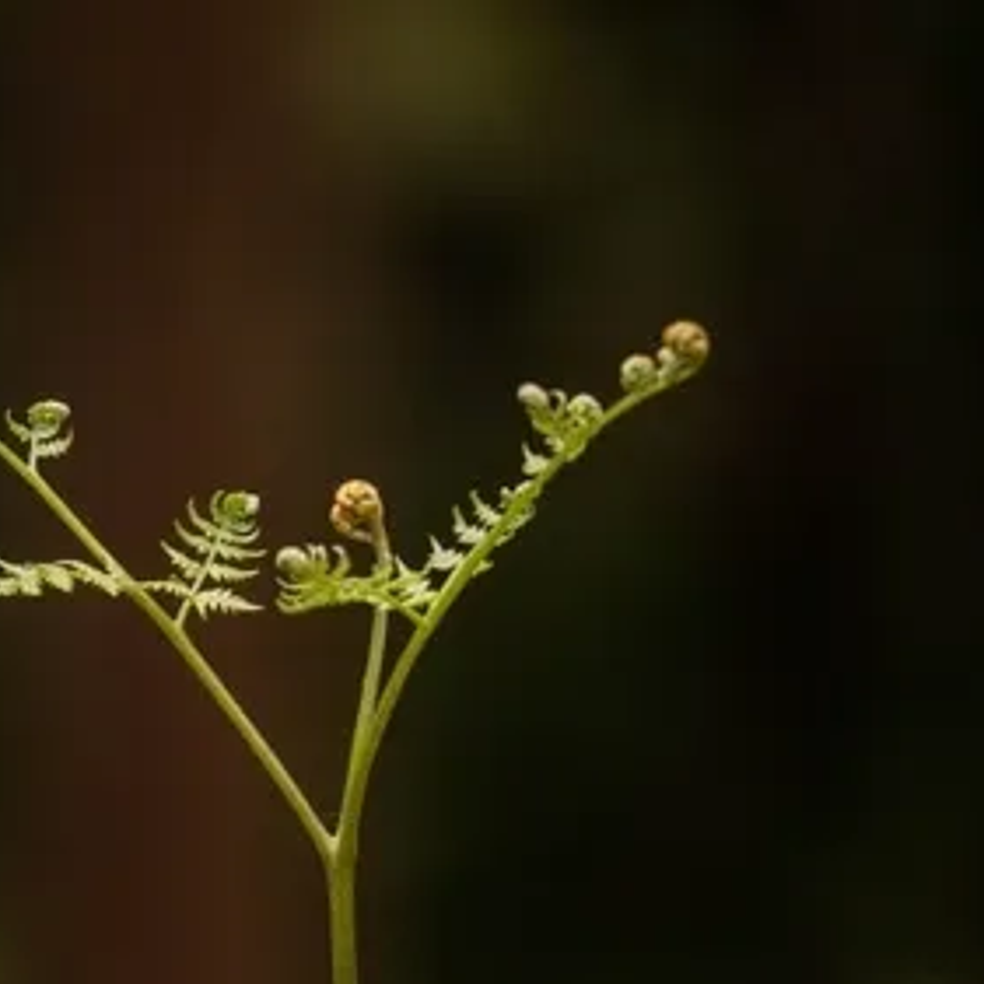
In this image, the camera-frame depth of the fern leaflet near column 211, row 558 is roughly 26 in.
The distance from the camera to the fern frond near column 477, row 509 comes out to 25 in.
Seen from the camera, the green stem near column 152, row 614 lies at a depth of 25 in.
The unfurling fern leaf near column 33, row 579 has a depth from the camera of 25 in.
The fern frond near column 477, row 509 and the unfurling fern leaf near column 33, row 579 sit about 3 in from each other.
